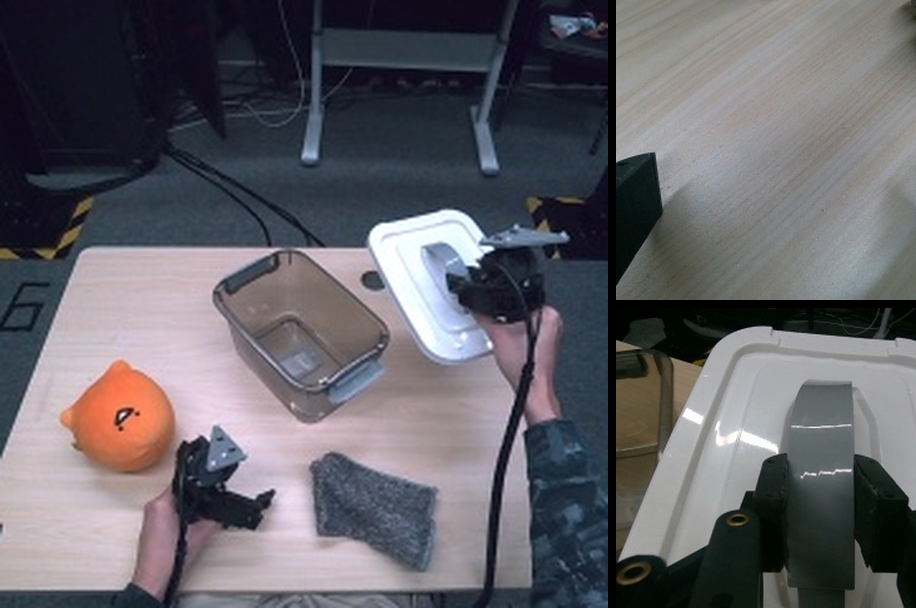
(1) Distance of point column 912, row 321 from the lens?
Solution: 5.9 feet
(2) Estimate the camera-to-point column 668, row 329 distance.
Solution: 5.3 feet
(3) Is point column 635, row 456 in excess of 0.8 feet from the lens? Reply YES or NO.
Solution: YES
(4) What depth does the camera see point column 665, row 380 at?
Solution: 1.0 feet
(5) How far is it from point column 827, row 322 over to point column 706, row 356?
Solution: 2.9 feet
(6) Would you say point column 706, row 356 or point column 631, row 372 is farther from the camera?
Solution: point column 706, row 356
